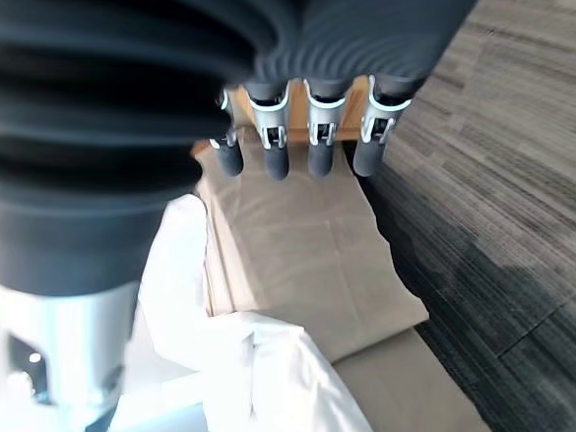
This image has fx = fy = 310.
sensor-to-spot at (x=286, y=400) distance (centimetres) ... 47
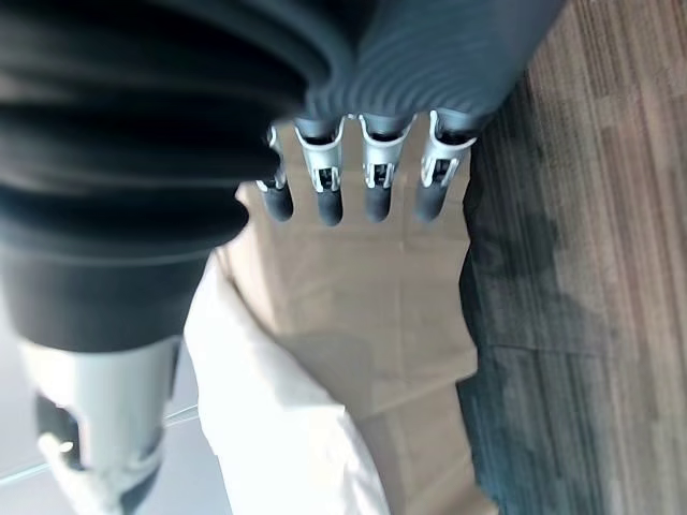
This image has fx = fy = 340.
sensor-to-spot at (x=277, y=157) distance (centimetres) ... 7
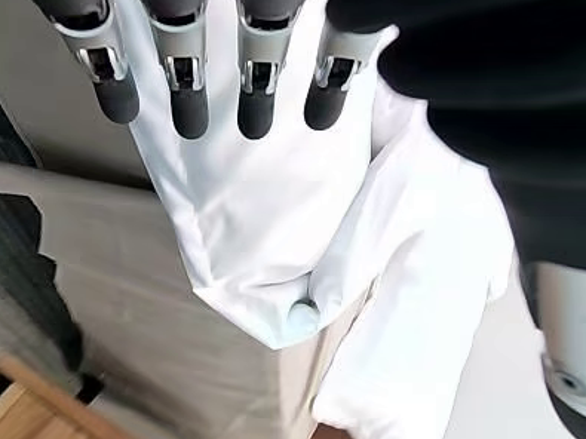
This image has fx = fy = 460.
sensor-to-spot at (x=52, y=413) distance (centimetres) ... 76
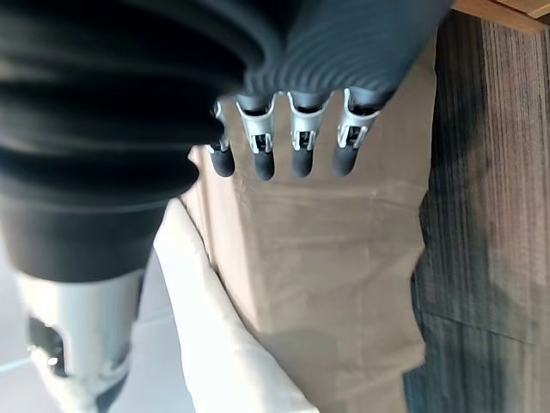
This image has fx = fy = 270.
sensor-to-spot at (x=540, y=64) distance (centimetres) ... 44
